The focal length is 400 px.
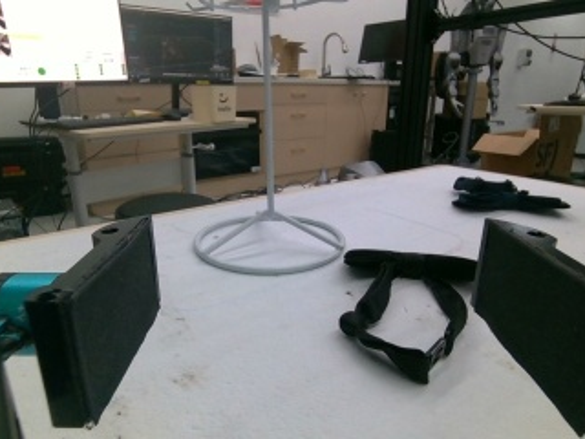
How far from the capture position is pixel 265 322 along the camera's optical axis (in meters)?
0.24

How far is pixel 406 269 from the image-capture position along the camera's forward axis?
29.7cm

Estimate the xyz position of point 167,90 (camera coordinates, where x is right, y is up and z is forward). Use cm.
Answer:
(-78.7, 80.8, 244.9)

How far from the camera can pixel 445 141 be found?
143.97 inches

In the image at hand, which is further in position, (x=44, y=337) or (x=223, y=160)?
(x=223, y=160)

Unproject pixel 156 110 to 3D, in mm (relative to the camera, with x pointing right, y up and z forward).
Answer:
(-618, 493, 1768)

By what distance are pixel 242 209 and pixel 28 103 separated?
2.79 m

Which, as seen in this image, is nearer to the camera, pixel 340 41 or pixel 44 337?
pixel 44 337

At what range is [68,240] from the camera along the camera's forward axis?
0.37 metres

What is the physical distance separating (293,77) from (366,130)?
87.2 cm

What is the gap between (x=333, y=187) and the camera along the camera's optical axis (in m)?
0.57

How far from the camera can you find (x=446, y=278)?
11.43 inches

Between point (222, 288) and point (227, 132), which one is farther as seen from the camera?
point (227, 132)

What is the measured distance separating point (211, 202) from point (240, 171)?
171.1 centimetres

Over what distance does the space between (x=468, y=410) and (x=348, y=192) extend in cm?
37.9

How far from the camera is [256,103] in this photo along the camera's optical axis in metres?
2.84

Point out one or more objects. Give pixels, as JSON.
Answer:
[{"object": "black bow tie", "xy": [404, 302]}, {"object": "dark navy bow tie", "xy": [503, 194]}]

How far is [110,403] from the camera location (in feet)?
0.58
